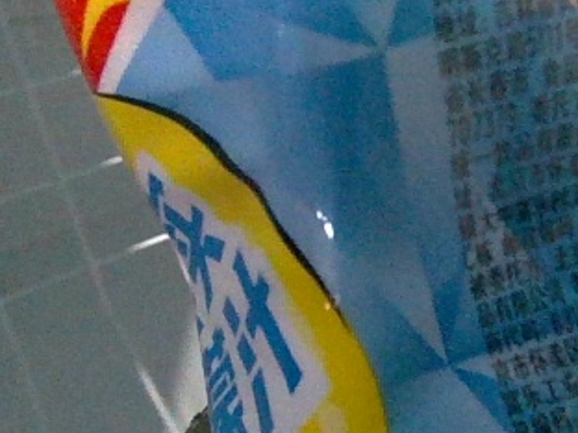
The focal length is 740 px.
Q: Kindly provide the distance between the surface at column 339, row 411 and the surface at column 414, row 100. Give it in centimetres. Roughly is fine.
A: About 3 cm.
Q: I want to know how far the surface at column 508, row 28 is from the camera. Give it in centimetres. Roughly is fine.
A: About 6 cm.
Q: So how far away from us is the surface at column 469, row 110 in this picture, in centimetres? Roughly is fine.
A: About 6 cm.
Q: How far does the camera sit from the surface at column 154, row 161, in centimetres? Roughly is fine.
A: About 7 cm.
